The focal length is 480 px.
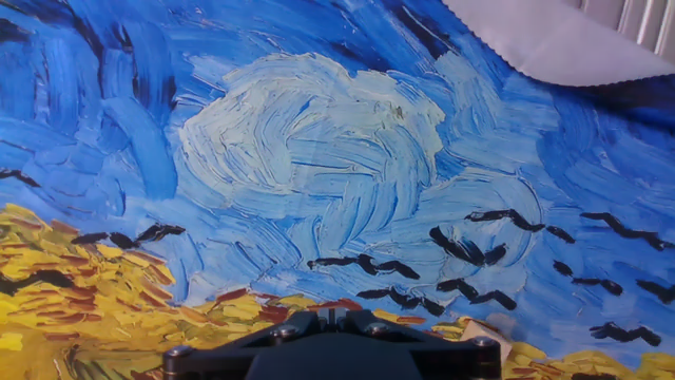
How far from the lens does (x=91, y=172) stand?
40.9cm

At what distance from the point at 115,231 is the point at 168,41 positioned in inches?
6.67

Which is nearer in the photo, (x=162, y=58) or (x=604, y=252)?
(x=162, y=58)

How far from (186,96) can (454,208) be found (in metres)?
0.256

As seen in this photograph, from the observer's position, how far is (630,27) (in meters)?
0.431

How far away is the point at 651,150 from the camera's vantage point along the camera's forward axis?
0.440 metres

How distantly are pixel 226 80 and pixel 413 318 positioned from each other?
26.8 centimetres

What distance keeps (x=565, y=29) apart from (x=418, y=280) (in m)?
0.262

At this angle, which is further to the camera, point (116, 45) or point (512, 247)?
point (512, 247)

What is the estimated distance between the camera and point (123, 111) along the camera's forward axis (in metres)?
0.410

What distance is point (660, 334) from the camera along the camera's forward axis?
448mm

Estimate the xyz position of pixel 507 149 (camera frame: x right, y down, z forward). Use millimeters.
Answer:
(151, -33, 431)

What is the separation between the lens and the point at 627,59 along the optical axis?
1.411 ft

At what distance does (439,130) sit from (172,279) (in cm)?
26.9

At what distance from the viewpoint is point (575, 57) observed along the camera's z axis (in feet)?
1.408

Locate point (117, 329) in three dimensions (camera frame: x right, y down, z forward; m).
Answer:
(-0.193, 0.125, 0.415)

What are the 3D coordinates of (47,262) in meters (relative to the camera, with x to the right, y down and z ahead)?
(-0.249, 0.065, 0.408)

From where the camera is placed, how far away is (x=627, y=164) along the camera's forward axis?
43.9cm

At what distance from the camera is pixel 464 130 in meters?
0.428

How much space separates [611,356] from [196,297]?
15.11 inches
